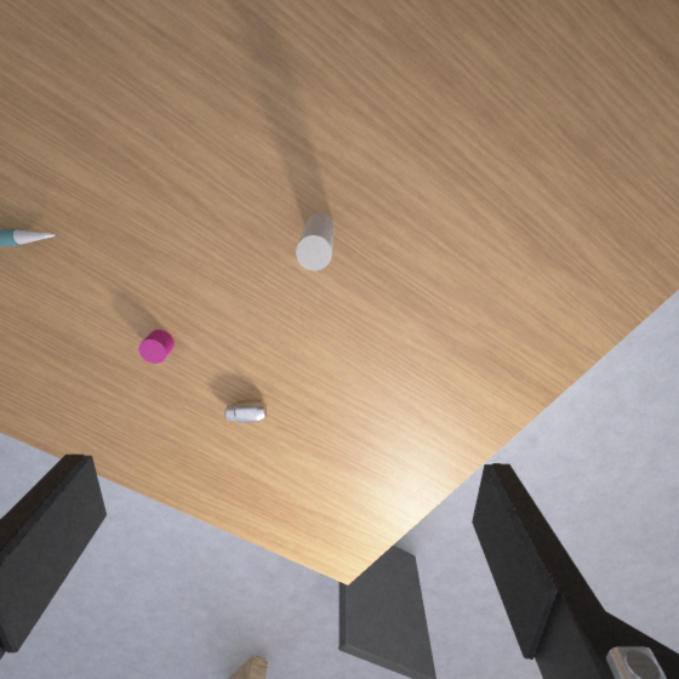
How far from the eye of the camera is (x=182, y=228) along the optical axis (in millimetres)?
370

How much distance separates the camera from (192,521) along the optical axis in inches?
60.06

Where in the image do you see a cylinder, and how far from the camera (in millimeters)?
(315, 243), 286 millimeters

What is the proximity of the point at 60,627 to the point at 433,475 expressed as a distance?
7.270ft

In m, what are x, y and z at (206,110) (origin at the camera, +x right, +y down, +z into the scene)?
(-0.106, -0.183, 0.328)

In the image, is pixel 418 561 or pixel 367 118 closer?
pixel 367 118

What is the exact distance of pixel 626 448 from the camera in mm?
1355

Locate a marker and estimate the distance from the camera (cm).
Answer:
(20, 237), 36.1 cm

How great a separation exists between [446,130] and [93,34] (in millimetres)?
278

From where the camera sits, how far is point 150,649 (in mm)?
1911

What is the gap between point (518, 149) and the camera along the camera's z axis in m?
0.339

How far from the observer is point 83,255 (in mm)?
382

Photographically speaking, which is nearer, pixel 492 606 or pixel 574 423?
pixel 574 423

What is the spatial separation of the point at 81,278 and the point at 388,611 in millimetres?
1379

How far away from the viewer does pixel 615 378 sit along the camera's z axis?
1235mm

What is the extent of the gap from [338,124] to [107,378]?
1.144ft

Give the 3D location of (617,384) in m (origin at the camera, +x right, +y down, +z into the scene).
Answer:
(0.845, 0.138, 1.245)

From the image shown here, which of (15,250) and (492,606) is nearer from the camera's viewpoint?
(15,250)

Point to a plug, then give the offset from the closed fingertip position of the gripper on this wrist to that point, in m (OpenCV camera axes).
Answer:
(246, 411), offset (-0.084, 0.034, 0.318)

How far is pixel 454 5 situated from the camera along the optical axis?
11.70 inches
